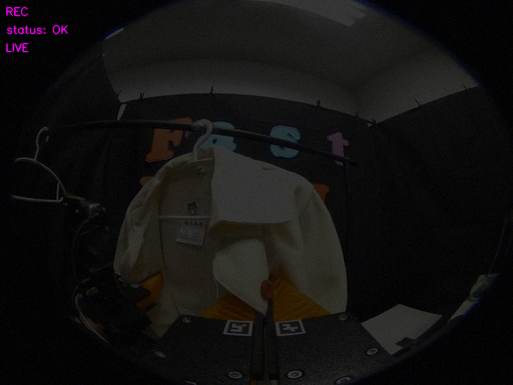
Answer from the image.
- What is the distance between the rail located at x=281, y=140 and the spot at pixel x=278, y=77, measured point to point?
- 176.7 cm
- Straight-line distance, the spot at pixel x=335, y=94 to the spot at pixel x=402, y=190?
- 157.7 cm
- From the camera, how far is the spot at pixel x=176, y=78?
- 127.4 cm
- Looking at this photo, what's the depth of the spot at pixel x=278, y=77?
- 151.4 cm
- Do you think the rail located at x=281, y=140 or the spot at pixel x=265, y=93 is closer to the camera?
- The rail located at x=281, y=140
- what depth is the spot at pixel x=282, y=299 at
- 9.9 cm
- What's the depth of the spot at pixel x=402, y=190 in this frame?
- 87.3 cm
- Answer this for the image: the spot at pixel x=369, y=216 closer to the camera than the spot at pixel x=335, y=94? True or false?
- True
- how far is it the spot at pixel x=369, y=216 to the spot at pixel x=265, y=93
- 154.5 cm
